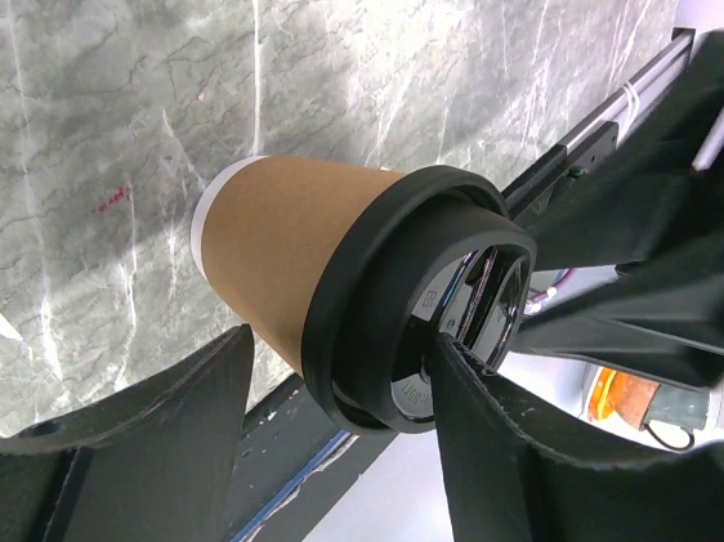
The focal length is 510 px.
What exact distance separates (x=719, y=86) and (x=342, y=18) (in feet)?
0.470

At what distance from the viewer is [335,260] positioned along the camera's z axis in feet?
0.419

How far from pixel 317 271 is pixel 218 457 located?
51mm

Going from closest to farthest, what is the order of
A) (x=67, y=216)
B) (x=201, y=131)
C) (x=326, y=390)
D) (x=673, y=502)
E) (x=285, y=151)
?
(x=673, y=502) < (x=326, y=390) < (x=67, y=216) < (x=201, y=131) < (x=285, y=151)

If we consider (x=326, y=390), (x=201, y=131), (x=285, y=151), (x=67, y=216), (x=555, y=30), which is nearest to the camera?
(x=326, y=390)

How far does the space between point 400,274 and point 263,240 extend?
49 mm

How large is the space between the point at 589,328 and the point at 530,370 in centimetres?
38.3

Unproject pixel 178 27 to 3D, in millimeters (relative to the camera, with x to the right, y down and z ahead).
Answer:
(-60, -80, 165)

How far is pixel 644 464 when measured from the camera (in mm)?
41

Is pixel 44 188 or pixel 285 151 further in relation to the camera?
pixel 285 151

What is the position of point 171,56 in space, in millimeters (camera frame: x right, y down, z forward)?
(-63, -71, 167)

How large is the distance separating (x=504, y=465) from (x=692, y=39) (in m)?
0.646

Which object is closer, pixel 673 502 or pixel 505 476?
pixel 673 502

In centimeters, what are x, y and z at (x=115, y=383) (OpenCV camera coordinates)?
(-9.6, 4.4, 19.4)

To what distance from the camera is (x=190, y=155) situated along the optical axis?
0.603ft

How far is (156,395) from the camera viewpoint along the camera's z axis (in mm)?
91

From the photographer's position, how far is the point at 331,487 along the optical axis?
327 millimetres

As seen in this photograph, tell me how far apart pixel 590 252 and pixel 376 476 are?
0.775 ft

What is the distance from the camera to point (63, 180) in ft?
0.513

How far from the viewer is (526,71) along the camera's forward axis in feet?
1.083

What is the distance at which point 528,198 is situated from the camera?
38.6 centimetres

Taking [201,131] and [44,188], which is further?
[201,131]

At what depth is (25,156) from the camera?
14.7cm
